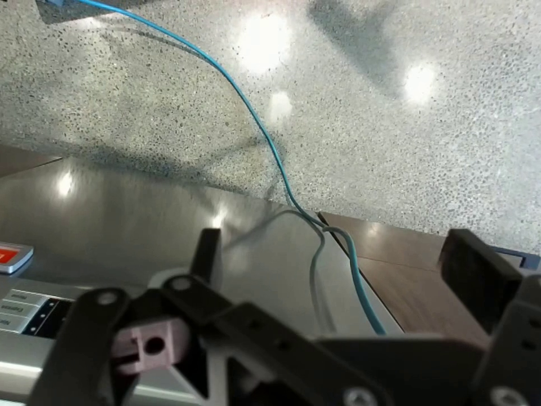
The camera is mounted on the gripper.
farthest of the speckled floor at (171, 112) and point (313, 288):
the speckled floor at (171, 112)
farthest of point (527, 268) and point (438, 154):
point (438, 154)
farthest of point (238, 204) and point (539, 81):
point (539, 81)
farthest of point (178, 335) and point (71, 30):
point (71, 30)
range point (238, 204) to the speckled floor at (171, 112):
11.8 in
